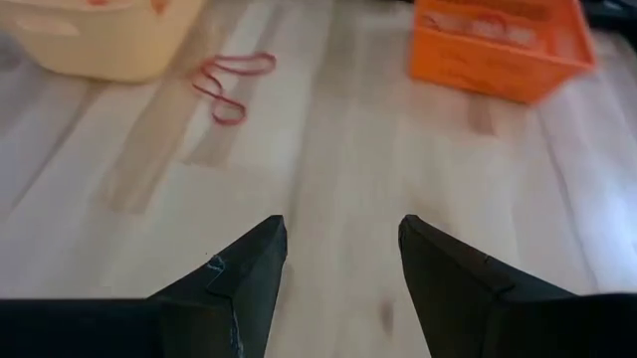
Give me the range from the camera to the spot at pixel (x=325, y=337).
18.9 centimeters, roughly.

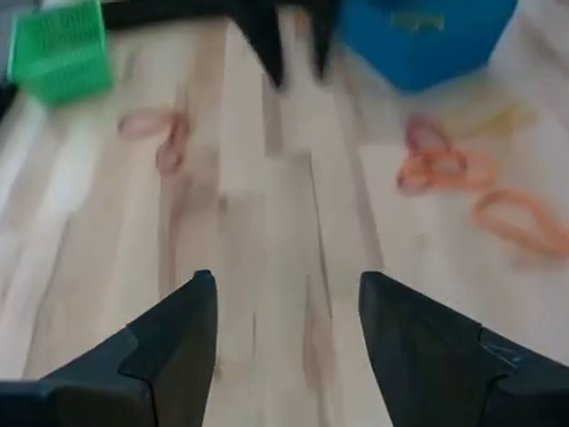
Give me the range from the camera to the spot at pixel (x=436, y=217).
35.9 centimeters, roughly.

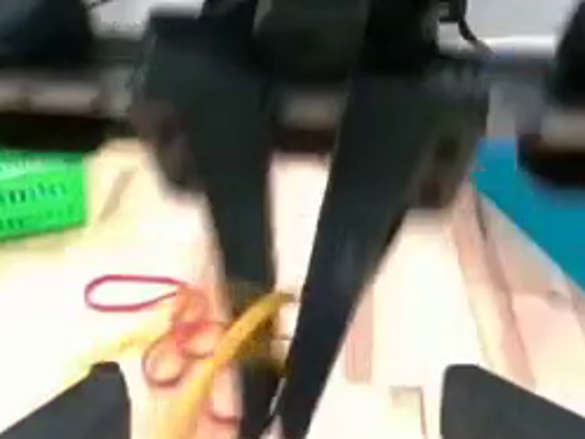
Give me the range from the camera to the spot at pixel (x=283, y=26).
16.5 centimeters, roughly.

